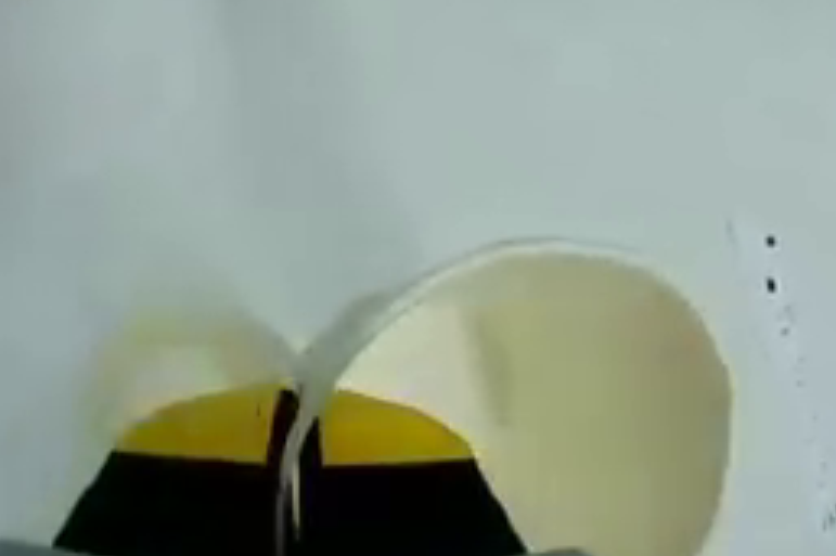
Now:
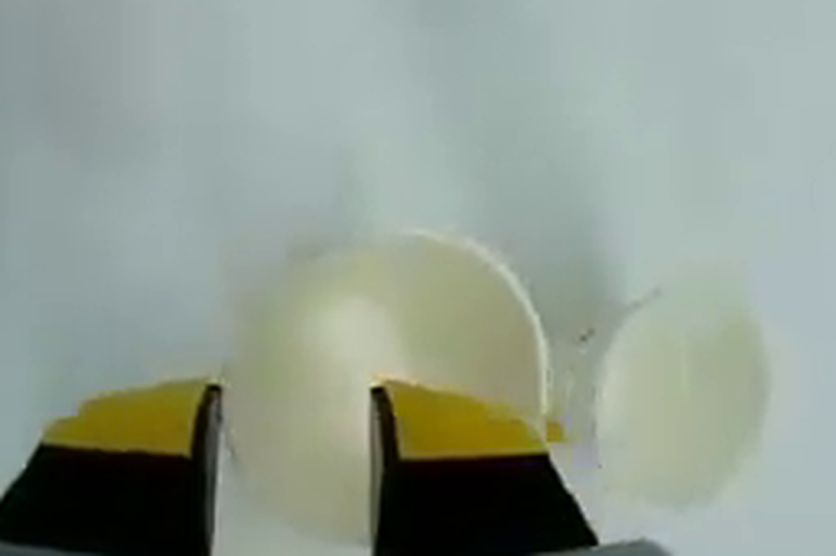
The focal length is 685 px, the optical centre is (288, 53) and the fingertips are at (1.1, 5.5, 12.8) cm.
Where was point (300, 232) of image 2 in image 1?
[179, 295]
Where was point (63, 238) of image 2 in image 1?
out of view
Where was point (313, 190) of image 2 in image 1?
[189, 262]
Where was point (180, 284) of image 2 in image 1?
[76, 339]
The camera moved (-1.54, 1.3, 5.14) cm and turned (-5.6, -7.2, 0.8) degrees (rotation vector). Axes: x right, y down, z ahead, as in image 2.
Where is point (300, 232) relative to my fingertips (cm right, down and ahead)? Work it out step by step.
Same point in image 1: (179, 295)
Lens distortion: too large to triangulate
Depth by eye ~ 26.2 cm
Right of the camera ~ 0.5 cm
Down from the camera ~ 7.0 cm
From the fingertips = (right, down, depth) - fingertips = (0.5, 7.0, 26.2) - (1.1, 5.5, 12.8) = (-0.6, 1.5, 13.4) cm
Between the fingers? no
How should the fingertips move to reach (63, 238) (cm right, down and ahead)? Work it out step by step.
Same point in image 1: out of view, so can't triangulate
Depth by eye ~ 25.1 cm
Right of the camera ~ -8.8 cm
Down from the camera ~ 7.2 cm
From the fingertips = (right, down, depth) - fingertips = (-8.8, 7.2, 25.1) - (1.1, 5.5, 12.8) = (-9.9, 1.7, 12.3) cm
Between the fingers? no
